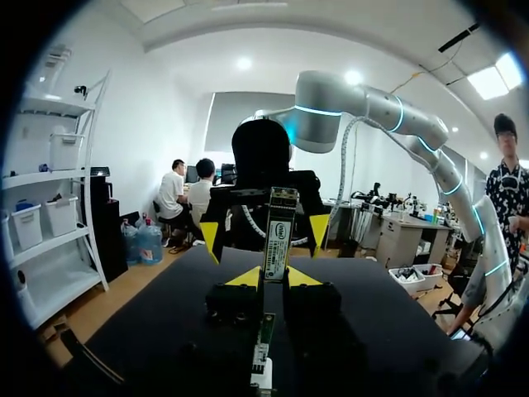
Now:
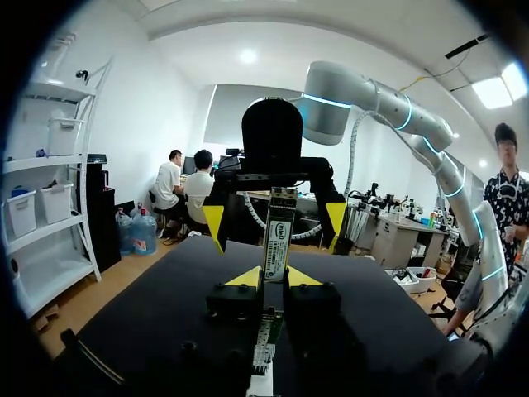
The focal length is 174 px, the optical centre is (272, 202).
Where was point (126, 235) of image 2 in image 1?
[132, 245]
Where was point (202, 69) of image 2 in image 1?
[199, 79]
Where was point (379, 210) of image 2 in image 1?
[382, 209]
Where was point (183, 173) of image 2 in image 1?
[186, 182]
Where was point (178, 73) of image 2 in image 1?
[176, 83]
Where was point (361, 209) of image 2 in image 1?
[364, 209]
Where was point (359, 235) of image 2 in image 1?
[363, 235]
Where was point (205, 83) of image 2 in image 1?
[203, 92]
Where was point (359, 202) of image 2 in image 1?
[363, 202]
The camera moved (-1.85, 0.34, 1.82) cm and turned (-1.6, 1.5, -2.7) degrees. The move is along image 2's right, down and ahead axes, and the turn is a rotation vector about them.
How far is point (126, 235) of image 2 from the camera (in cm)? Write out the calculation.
Same point in image 1: (132, 245)
Lens distortion: too large to triangulate
Depth by eye ≈ 128.9 cm
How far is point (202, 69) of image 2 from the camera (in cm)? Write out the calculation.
Same point in image 1: (199, 79)
Lens distortion: too large to triangulate
Depth by eye ≈ 209.4 cm
